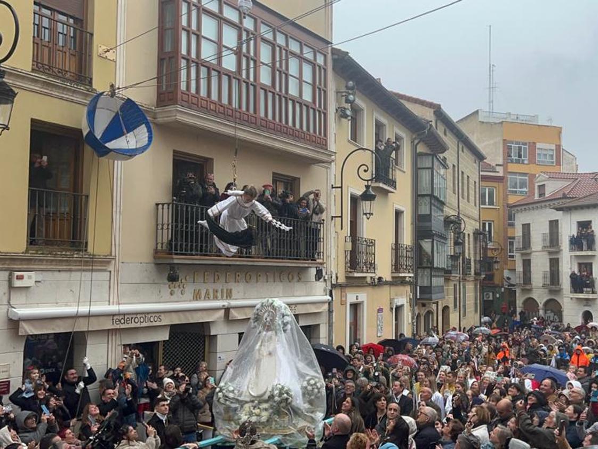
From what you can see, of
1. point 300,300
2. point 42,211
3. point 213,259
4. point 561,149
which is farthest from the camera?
point 561,149

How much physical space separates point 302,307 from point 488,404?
9.16 meters

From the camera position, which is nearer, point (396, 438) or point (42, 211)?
point (396, 438)

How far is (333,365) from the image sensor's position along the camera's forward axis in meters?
14.6

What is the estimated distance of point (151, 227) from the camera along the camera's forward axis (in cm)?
1388

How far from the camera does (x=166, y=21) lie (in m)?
14.2

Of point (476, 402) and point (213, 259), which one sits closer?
point (476, 402)

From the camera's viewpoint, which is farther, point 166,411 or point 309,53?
point 309,53

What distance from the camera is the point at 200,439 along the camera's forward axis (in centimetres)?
1016

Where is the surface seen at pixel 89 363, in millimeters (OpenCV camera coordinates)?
(-3534, 2344, 12241)

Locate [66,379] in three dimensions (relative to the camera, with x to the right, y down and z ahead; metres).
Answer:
(-3.54, 2.36, 11.05)

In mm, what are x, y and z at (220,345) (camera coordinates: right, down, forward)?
(-1674, 2556, 15379)

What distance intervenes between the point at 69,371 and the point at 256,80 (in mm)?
7907

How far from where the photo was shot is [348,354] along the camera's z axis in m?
19.4

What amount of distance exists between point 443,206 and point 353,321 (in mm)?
9838

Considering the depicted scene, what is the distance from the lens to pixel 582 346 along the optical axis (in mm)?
20651

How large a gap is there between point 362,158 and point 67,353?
1261 centimetres

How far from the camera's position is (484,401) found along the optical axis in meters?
10.6

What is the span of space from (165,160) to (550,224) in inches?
1421

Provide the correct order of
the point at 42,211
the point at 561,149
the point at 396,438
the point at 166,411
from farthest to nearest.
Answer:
the point at 561,149, the point at 42,211, the point at 166,411, the point at 396,438

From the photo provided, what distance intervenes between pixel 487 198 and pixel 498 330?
895 inches

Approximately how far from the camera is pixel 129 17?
13.4m

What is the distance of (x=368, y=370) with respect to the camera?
13807 millimetres
